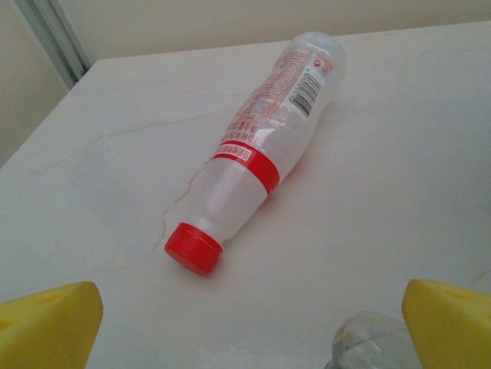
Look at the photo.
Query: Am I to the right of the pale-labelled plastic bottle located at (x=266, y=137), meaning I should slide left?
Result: No
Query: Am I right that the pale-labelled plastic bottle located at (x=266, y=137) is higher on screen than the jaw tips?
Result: Yes
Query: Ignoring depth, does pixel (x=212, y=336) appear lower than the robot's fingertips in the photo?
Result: Yes
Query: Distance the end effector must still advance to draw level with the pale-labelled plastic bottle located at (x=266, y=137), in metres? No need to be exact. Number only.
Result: 0.12
